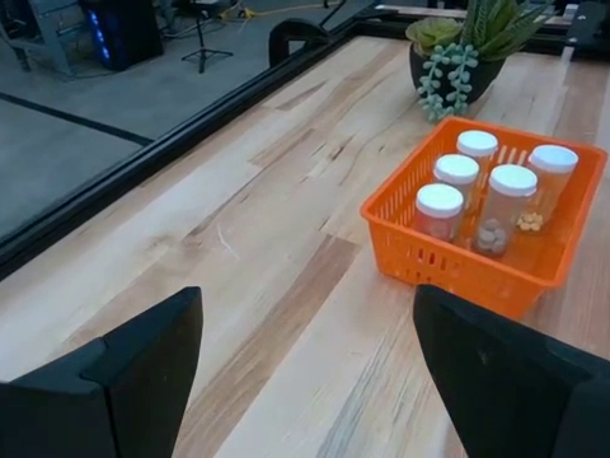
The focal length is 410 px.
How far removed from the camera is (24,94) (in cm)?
291.2

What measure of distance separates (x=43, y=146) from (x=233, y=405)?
261.0 cm

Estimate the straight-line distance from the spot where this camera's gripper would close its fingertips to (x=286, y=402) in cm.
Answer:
13.9

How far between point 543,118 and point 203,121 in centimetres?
36.7

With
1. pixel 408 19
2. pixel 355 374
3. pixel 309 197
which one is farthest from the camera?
pixel 408 19

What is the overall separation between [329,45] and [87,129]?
2.279 meters

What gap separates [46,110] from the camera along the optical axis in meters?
2.684

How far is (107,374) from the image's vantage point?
6.0cm

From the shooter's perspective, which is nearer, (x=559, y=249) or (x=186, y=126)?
(x=559, y=249)

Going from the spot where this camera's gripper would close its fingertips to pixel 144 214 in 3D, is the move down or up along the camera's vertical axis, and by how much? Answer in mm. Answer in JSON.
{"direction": "up", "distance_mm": 33}

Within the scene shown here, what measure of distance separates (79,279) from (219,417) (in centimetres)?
16.3

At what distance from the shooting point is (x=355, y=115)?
48.3cm

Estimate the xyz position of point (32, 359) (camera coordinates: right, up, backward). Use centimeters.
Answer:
(-17.5, -8.3, -24.8)

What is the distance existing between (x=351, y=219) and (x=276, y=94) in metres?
0.270

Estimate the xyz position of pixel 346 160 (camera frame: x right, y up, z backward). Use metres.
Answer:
(0.040, 0.067, -0.410)

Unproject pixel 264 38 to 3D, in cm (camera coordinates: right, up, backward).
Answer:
(-34.6, 161.7, -349.3)

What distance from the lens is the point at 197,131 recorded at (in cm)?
45.0

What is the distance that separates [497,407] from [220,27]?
4.276m

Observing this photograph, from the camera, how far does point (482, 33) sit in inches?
16.64

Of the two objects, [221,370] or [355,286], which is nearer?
[221,370]

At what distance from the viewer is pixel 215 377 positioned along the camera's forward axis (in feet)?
0.781

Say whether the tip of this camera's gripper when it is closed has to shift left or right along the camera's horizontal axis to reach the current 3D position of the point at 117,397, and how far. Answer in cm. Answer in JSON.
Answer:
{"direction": "left", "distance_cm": 3.1}

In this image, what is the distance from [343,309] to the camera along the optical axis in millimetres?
273

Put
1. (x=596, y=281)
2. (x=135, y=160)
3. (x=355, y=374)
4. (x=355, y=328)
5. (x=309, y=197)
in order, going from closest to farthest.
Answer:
(x=355, y=374) < (x=355, y=328) < (x=596, y=281) < (x=309, y=197) < (x=135, y=160)

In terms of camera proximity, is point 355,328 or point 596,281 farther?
point 596,281

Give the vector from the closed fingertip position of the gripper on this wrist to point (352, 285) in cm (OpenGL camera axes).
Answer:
(3.1, -1.9, -17.8)

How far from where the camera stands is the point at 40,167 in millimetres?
2118
